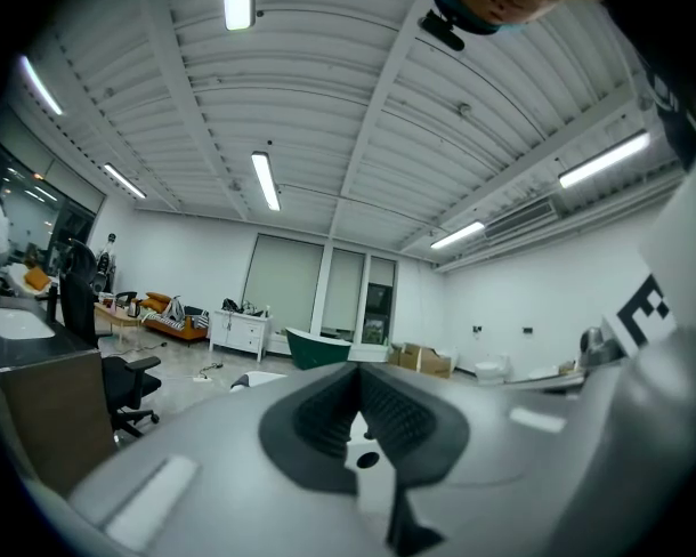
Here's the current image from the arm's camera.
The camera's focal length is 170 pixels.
**Question:** Give me the depth of point (299,259).
**Answer:** 3.55 m

**Question:** Does point (289,276) or point (477,372) sit farther from the camera?
**Answer:** Point (289,276)

**Question:** Point (276,239) nearer to the lens than point (434,222)? Reply YES or NO.
**Answer:** NO

**Question:** Is point (210,291) more than 7 m from where the picture was taken? Reply YES or NO.
**Answer:** NO

**Question:** Find the distance between point (485,242) and the camera.
**Answer:** 2.65 m

**Question:** Measure the straight-line distance from point (434,222) to point (276,239).
**Answer:** 3.13 m

